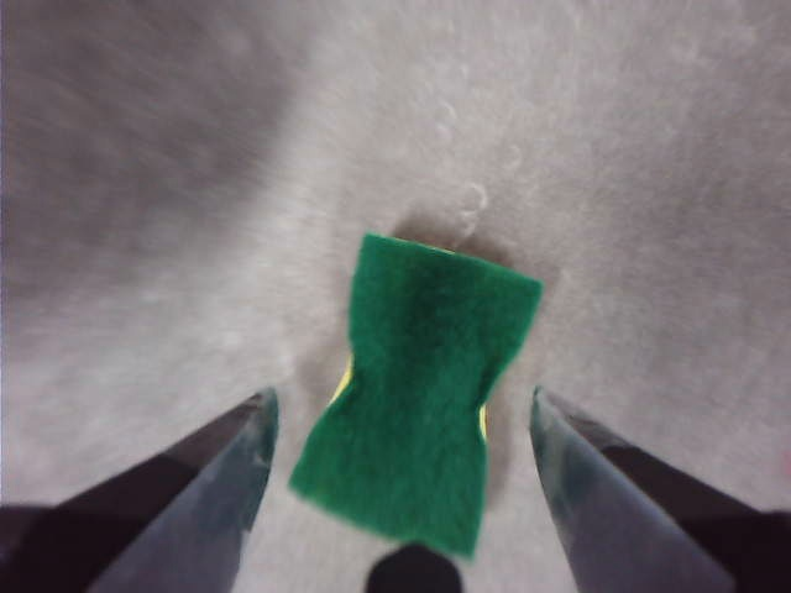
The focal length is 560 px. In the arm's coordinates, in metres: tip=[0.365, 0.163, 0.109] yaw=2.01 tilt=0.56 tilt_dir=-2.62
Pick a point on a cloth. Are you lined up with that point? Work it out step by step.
Cloth: pixel (420, 395)
Going straight down, the gripper lands at: (411, 401)
Offset right in the picture: about 0.003 m
Offset up in the picture: about 0.002 m
Picture right, in the arm's axes = (cos(yaw), sin(yaw)) = (cos(2.01), sin(2.01)) = (-0.425, 0.905)
Picture up, in the arm's axes = (-sin(yaw), cos(yaw)) = (-0.905, -0.425)
Move = offset right * picture right + offset up * picture up = 0.003 * (-0.425, 0.905) + 0.002 * (-0.905, -0.425) = (-0.003, 0.002) m
Goal = tip + move = (0.365, 0.163) + (-0.003, 0.002) = (0.362, 0.165) m
Distance to move = sqrt((-0.003)^2 + 0.002^2) = 0.004 m
Lined up (within 0.02 m)? 0.004 < 0.02, so yes
